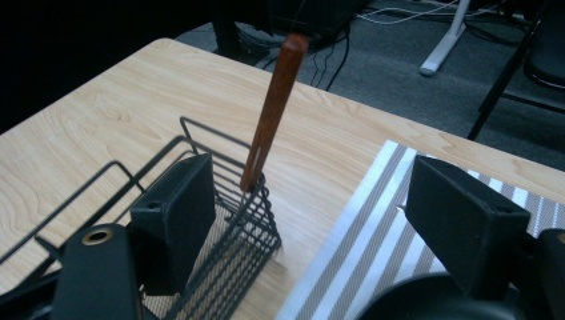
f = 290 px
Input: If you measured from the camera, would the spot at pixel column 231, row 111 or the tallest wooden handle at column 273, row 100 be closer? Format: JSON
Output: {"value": "tallest wooden handle at column 273, row 100"}
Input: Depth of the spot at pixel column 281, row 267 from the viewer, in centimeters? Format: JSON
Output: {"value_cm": 27.4}
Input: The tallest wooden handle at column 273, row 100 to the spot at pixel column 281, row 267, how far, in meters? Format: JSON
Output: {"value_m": 0.192}
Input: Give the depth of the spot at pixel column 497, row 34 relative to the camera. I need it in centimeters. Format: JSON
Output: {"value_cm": 149.9}
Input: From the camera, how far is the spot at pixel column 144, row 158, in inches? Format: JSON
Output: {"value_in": 15.0}
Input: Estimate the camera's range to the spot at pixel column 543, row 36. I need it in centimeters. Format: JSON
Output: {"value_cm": 74.8}
